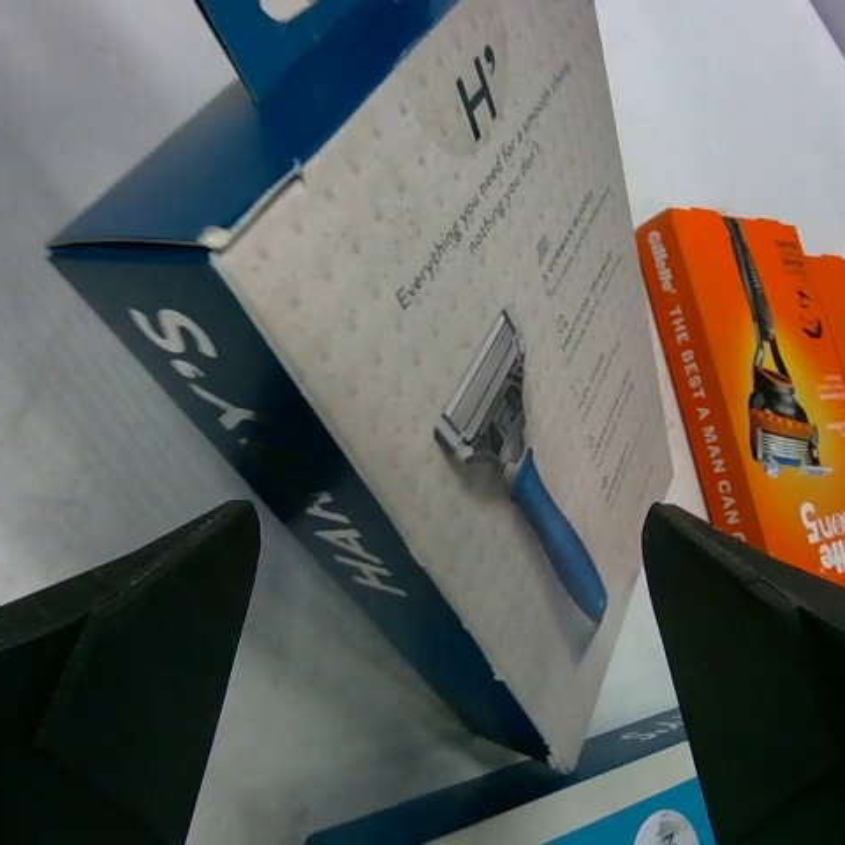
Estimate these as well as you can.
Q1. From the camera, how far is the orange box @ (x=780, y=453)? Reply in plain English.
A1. Roughly 0.299 meters from the viewpoint.

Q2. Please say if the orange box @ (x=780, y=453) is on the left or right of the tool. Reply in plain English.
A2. right

